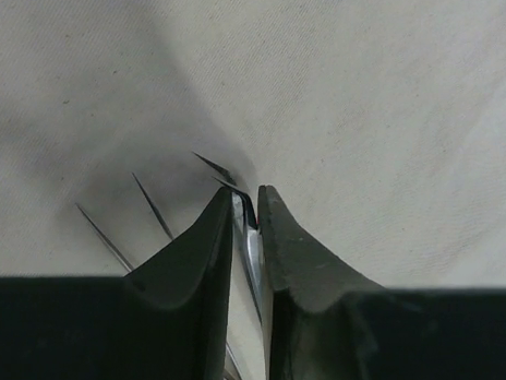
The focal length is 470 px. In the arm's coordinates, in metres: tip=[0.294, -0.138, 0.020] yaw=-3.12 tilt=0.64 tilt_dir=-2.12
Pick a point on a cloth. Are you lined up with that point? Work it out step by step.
Cloth: pixel (409, 40)
Going straight down, the gripper lands at: (240, 192)
Error right in the image: about 0.061 m
Error up in the image: about 0.047 m
Image right, in the arm's axes = (cos(yaw), sin(yaw)) = (cos(-3.12), sin(-3.12)) = (-1.000, -0.022)
Image up, in the arm's axes = (-sin(yaw), cos(yaw)) = (0.022, -1.000)
Move = error right * image right + error up * image up = 0.061 * (-1.000, -0.022) + 0.047 * (0.022, -1.000) = (-0.060, -0.048) m
Goal = tip + move = (0.294, -0.138) + (-0.060, -0.048) = (0.234, -0.186) m
Length of the move = sqrt((-0.060)^2 + (-0.048)^2) = 0.077 m
Lined up (within 0.02 m)? 0.077 >= 0.02, so no
